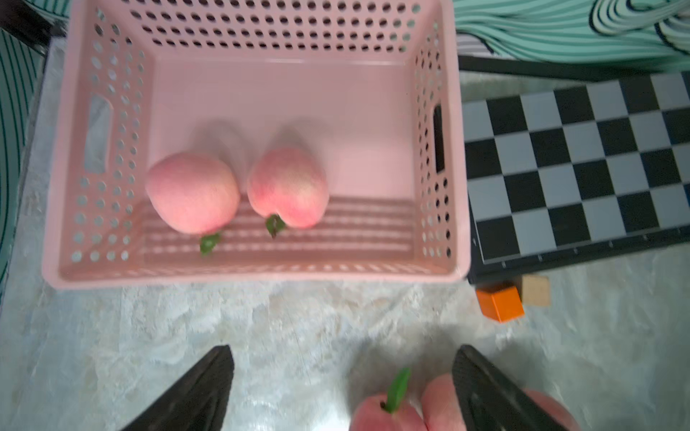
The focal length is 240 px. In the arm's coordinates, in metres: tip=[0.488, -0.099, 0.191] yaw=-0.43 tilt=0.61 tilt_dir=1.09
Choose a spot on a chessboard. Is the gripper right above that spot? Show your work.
Chessboard: at (578, 156)
Where the gripper would land: (334, 290)
Offset right in the image ≈ 0.265 m
Offset up in the image ≈ 0.136 m
Image right, in the arm's axes = (cos(yaw), sin(yaw)) = (cos(-0.43), sin(-0.43)) = (0.909, -0.417)
Image up, in the arm's axes = (-sin(yaw), cos(yaw)) = (0.417, 0.909)
Move = offset right * image right + offset up * image up = 0.265 * (0.909, -0.417) + 0.136 * (0.417, 0.909) = (0.298, 0.013) m
New position = tip + move = (0.488, -0.099) + (0.298, 0.013) = (0.786, -0.086) m
Length of the move = sqrt(0.298^2 + 0.013^2) = 0.298 m
Lined up (within 0.02 m)? 0.298 >= 0.02, so no
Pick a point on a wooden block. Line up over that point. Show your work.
Wooden block: at (535, 286)
Where the gripper would land: (334, 290)
Offset right in the image ≈ 0.212 m
Offset up in the image ≈ 0.006 m
Image right, in the arm's axes = (cos(yaw), sin(yaw)) = (cos(-0.43), sin(-0.43)) = (0.909, -0.417)
Image up, in the arm's axes = (-sin(yaw), cos(yaw)) = (0.417, 0.909)
Move = offset right * image right + offset up * image up = 0.212 * (0.909, -0.417) + 0.006 * (0.417, 0.909) = (0.195, -0.083) m
New position = tip + move = (0.488, -0.099) + (0.195, -0.083) = (0.683, -0.182) m
Length of the move = sqrt(0.195^2 + (-0.083)^2) = 0.212 m
Lined up to begin with (within 0.02 m)? 0.212 >= 0.02, so no
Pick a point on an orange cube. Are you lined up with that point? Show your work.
Orange cube: at (499, 302)
Where the gripper would land: (334, 290)
Offset right in the image ≈ 0.174 m
Offset up in the image ≈ -0.010 m
Image right, in the arm's axes = (cos(yaw), sin(yaw)) = (cos(-0.43), sin(-0.43)) = (0.909, -0.417)
Image up, in the arm's axes = (-sin(yaw), cos(yaw)) = (0.417, 0.909)
Move = offset right * image right + offset up * image up = 0.174 * (0.909, -0.417) + (-0.010) * (0.417, 0.909) = (0.154, -0.082) m
New position = tip + move = (0.488, -0.099) + (0.154, -0.082) = (0.642, -0.181) m
Length of the move = sqrt(0.154^2 + (-0.082)^2) = 0.174 m
Lined up (within 0.02 m)? 0.174 >= 0.02, so no
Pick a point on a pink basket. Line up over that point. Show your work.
Pink basket: at (228, 78)
Where the gripper would land: (334, 290)
Offset right in the image ≈ -0.128 m
Offset up in the image ≈ 0.236 m
Image right, in the arm's axes = (cos(yaw), sin(yaw)) = (cos(-0.43), sin(-0.43)) = (0.909, -0.417)
Image up, in the arm's axes = (-sin(yaw), cos(yaw)) = (0.417, 0.909)
Move = offset right * image right + offset up * image up = -0.128 * (0.909, -0.417) + 0.236 * (0.417, 0.909) = (-0.018, 0.268) m
New position = tip + move = (0.488, -0.099) + (-0.018, 0.268) = (0.470, 0.169) m
Length of the move = sqrt((-0.018)^2 + 0.268^2) = 0.269 m
Lined up to begin with (within 0.02 m)? 0.269 >= 0.02, so no
